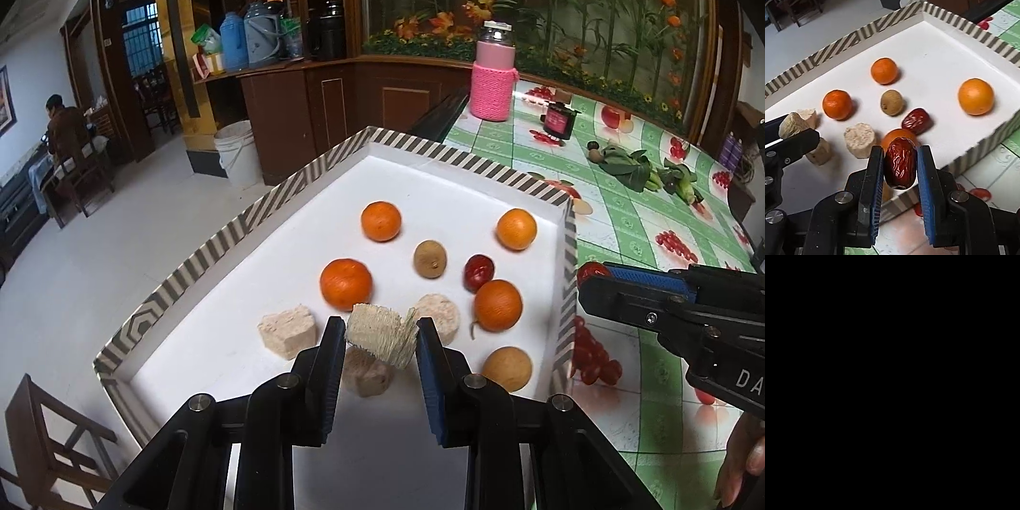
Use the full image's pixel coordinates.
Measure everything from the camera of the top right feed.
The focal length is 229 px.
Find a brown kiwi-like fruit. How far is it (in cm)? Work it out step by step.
Position in the image: (892, 103)
Edges: (884, 92), (899, 114)
Apparent span = √((899 - 884)² + (114 - 92)²) = 27 px
True span ≈ 2.7 cm
Depth = focal length · true span / apparent span = 229 · 2.7 / 27 = 22.9 cm
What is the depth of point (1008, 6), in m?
0.336
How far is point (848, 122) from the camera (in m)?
0.242
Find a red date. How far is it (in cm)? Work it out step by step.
Position in the image: (917, 119)
Edges: (908, 113), (925, 131)
Apparent span = √((925 - 908)² + (131 - 113)²) = 25 px
True span ≈ 2.3 cm
Depth = focal length · true span / apparent span = 229 · 2.3 / 25 = 21.1 cm
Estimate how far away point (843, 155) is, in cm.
21.5
